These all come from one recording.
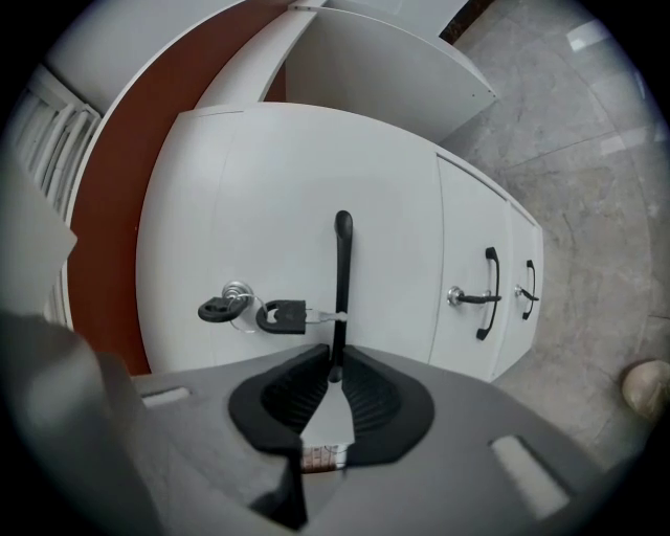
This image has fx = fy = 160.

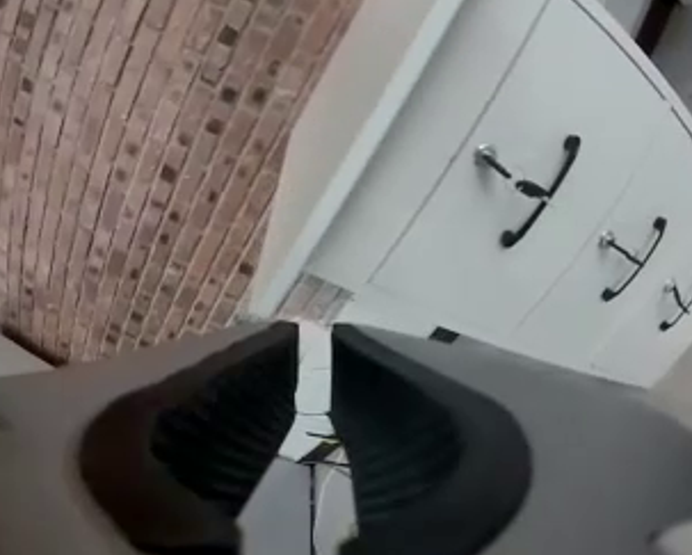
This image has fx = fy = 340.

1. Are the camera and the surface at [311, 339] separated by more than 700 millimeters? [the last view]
yes
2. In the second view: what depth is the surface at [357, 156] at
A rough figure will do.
194 millimeters
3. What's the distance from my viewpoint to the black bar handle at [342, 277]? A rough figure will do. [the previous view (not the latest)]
108 millimeters
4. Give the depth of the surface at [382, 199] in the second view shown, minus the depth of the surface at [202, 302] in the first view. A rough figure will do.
193 millimeters
